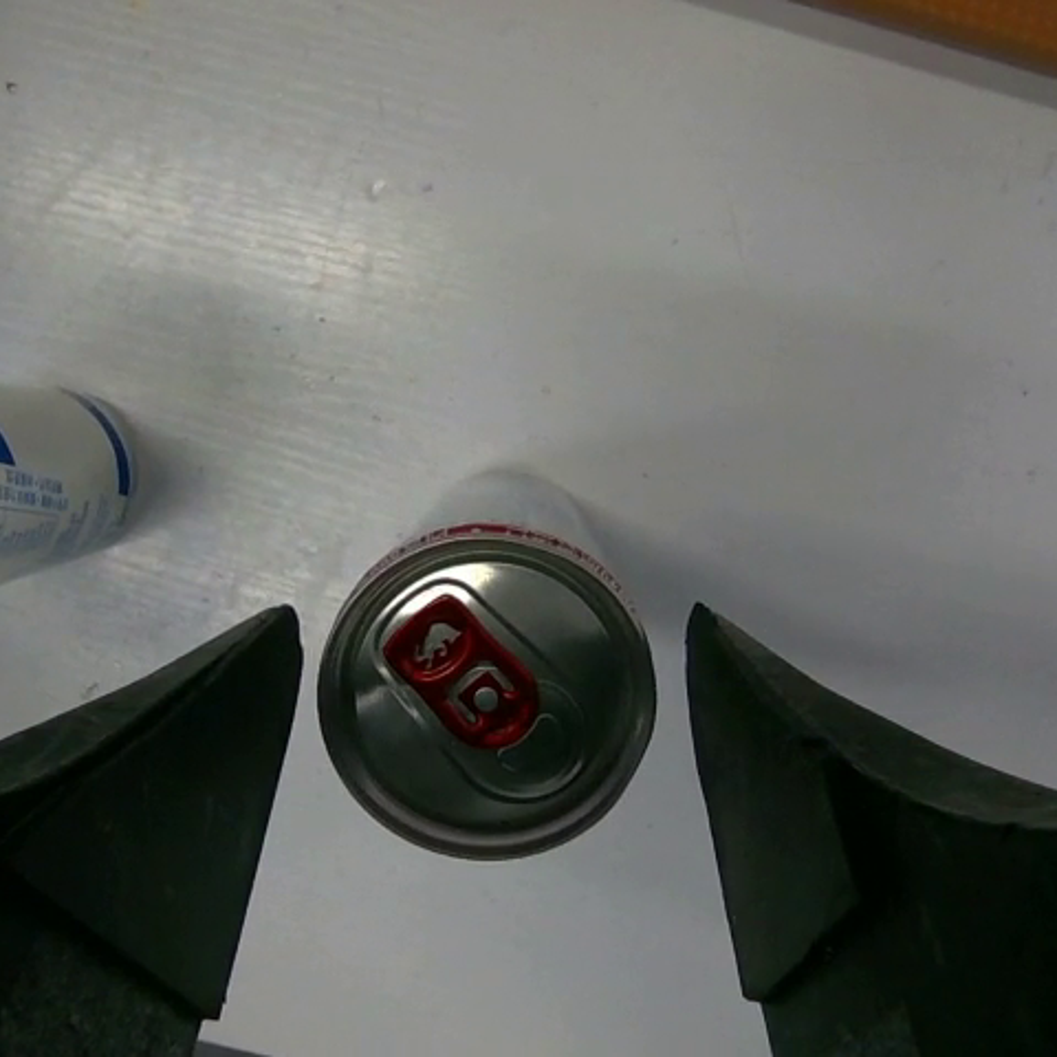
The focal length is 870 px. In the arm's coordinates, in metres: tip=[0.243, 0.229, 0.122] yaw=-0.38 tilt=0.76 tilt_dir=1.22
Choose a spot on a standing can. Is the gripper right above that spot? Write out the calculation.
Standing can: pixel (485, 685)
Where the gripper would land: (488, 632)
Error right in the picture ≈ 0.001 m
Error up in the picture ≈ -0.004 m
Picture right, in the arm's axes = (cos(yaw), sin(yaw)) = (cos(-0.38), sin(-0.38)) = (0.929, -0.371)
Picture up, in the arm's axes = (-sin(yaw), cos(yaw)) = (0.371, 0.929)
Move = error right * picture right + error up * picture up = 0.001 * (0.929, -0.371) + (-0.004) * (0.371, 0.929) = (-0.001, -0.004) m
Target = tip + move = (0.243, 0.229) + (-0.001, -0.004) = (0.242, 0.225) m
Length of the move = sqrt((-0.001)^2 + (-0.004)^2) = 0.004 m
Lined up (within 0.02 m)? 0.004 < 0.02, so yes
